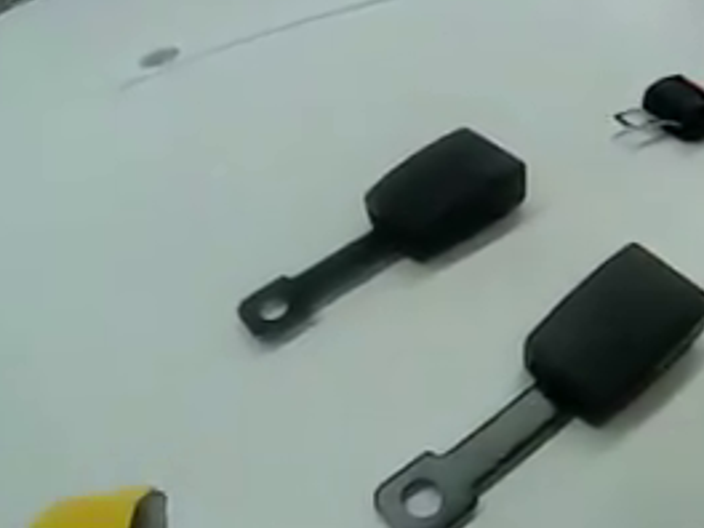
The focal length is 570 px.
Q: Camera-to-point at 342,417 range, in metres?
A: about 0.212 metres
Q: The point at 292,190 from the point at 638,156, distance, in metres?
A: about 0.210 metres
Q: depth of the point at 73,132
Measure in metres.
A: about 0.384 metres
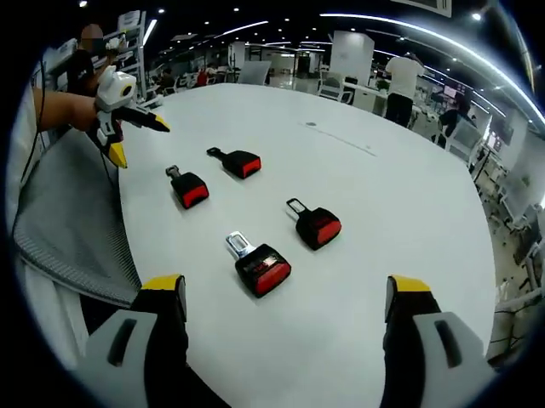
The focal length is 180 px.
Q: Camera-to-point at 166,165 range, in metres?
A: about 0.412 metres
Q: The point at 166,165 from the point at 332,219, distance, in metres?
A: about 0.429 metres
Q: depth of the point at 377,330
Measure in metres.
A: about 0.150 metres
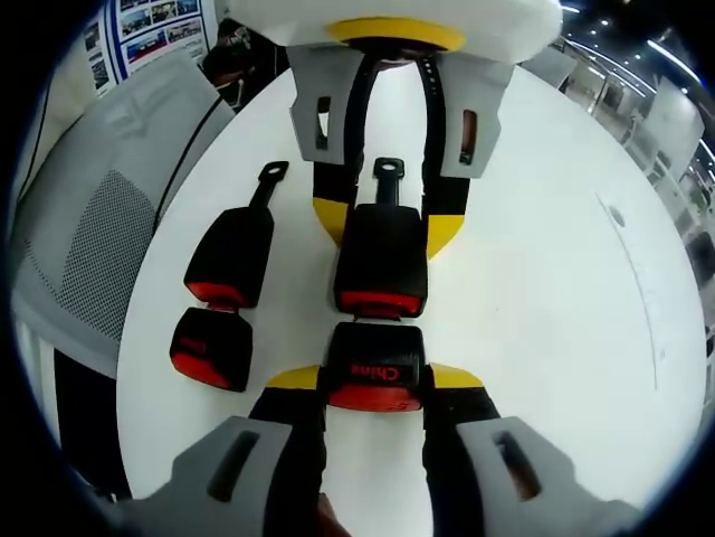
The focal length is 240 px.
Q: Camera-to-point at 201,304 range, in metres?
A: about 0.148 metres
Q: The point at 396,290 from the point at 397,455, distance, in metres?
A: about 0.096 metres
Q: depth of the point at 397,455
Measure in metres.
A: about 0.102 metres
